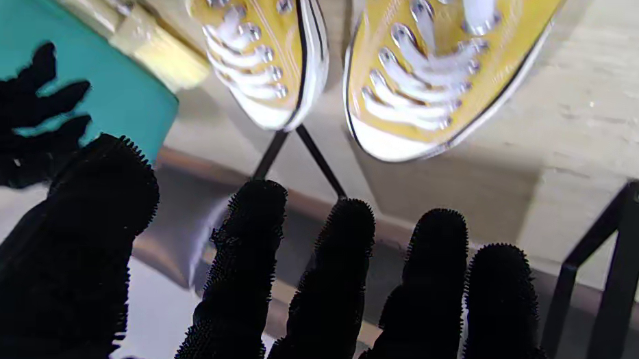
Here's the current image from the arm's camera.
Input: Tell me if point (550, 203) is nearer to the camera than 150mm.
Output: Nope
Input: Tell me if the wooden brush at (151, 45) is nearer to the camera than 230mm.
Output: Nope
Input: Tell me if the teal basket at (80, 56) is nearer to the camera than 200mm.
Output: Nope
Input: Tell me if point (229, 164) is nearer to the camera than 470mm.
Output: Nope
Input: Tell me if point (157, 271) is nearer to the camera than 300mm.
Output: Nope
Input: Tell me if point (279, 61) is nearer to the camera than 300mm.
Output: Yep
